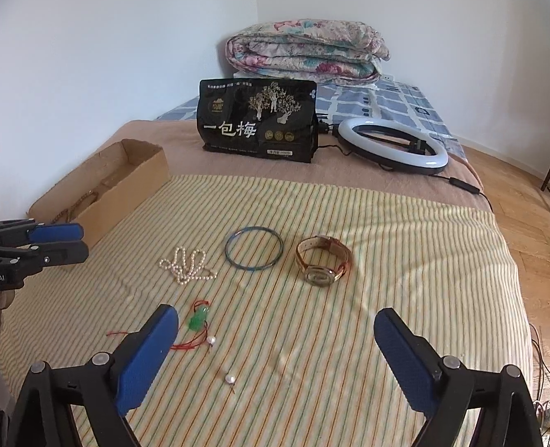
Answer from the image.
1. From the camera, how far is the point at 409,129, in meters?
0.543 m
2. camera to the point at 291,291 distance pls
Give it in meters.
0.257 m
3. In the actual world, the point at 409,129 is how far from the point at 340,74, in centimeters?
60.7 cm
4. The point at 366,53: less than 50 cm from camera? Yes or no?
No
